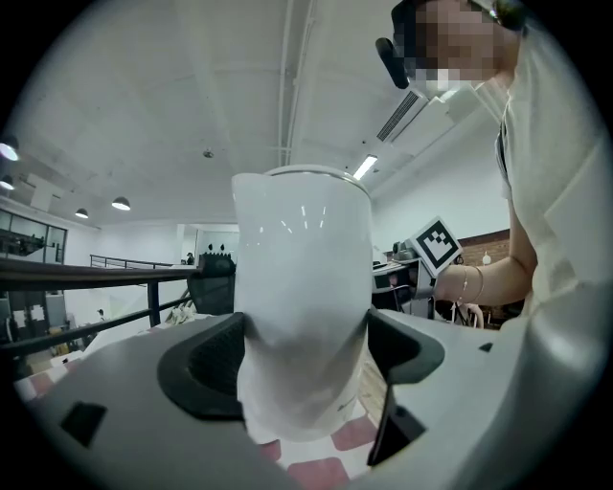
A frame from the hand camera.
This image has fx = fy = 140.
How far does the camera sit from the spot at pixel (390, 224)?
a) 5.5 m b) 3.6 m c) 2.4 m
b
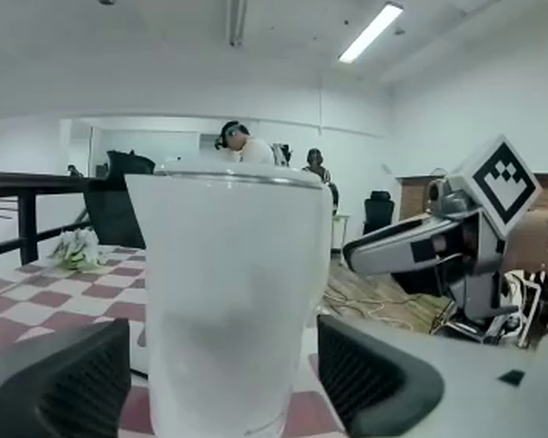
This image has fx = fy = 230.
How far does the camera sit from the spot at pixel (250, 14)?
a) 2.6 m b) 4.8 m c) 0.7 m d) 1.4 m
a
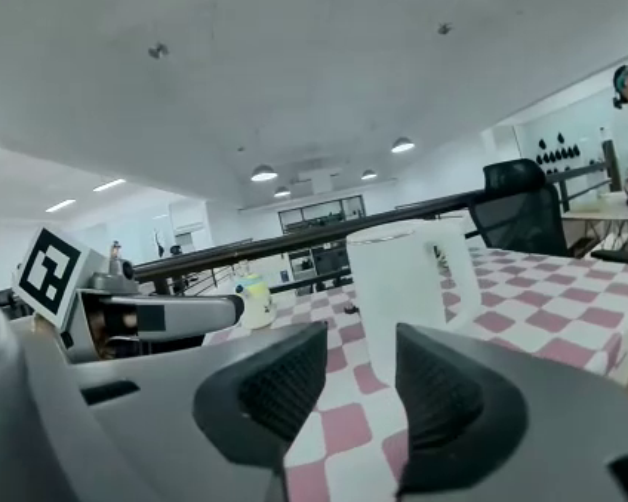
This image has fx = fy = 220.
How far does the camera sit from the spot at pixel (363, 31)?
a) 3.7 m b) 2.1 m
b
